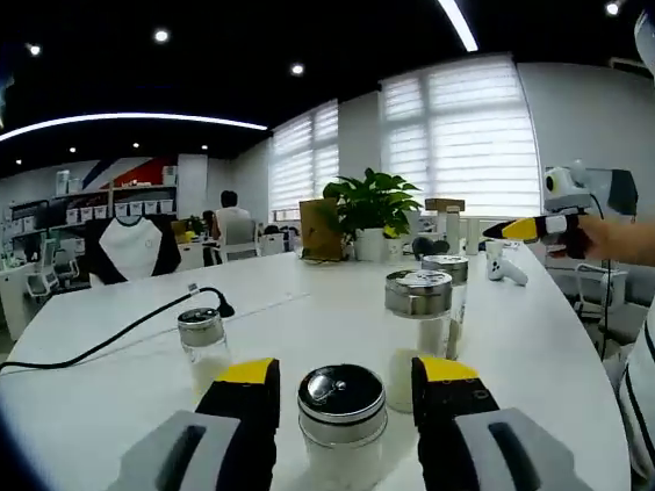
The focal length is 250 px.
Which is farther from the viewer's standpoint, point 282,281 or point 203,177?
point 203,177

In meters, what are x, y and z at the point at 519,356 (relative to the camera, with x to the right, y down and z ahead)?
(0.232, 0.136, 0.206)

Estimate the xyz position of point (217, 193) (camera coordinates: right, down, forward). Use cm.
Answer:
(-243.6, -115.4, 493.6)

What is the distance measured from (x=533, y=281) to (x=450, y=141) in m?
2.089

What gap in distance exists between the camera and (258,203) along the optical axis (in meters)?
4.529

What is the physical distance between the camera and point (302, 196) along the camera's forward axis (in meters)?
3.681

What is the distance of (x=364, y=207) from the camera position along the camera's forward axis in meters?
0.879

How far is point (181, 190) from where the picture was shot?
13.654ft

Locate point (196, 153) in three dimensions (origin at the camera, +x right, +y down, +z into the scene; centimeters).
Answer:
(-280.4, -194.2, 440.2)

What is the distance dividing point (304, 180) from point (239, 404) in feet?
12.180

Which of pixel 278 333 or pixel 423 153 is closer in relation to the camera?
pixel 278 333

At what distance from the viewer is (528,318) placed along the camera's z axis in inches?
11.57

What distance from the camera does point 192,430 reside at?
0.047m

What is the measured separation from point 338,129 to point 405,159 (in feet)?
3.563

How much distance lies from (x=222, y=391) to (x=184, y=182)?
5.214m

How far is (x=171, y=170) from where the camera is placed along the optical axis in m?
3.971

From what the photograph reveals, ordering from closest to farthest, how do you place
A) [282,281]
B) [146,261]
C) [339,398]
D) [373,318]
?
[339,398], [373,318], [282,281], [146,261]

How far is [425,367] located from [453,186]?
8.057 ft

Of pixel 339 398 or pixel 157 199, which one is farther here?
pixel 157 199

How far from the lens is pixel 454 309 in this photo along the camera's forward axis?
0.227 metres

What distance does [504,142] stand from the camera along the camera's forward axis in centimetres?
170.0

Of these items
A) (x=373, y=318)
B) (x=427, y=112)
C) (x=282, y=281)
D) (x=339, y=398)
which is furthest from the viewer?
(x=427, y=112)

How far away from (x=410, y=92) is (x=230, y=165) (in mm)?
4299
